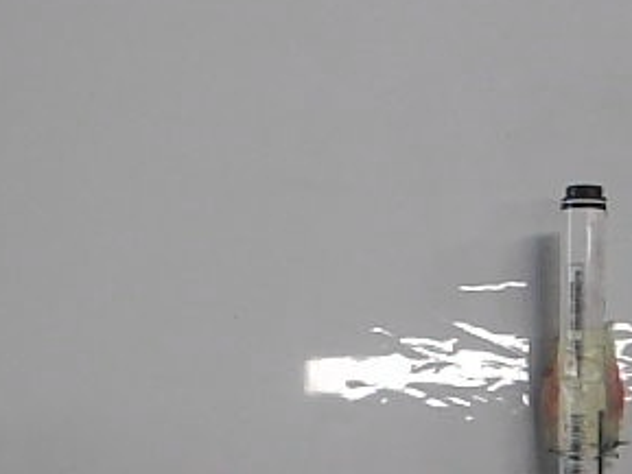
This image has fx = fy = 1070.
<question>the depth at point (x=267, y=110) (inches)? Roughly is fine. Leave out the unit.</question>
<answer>16</answer>
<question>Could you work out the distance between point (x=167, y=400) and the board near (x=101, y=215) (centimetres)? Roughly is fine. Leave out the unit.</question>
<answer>7</answer>
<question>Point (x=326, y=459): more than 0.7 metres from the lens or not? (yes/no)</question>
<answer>no</answer>
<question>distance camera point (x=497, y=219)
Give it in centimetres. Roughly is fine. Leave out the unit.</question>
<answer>41</answer>
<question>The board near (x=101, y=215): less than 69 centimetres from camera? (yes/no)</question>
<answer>yes</answer>
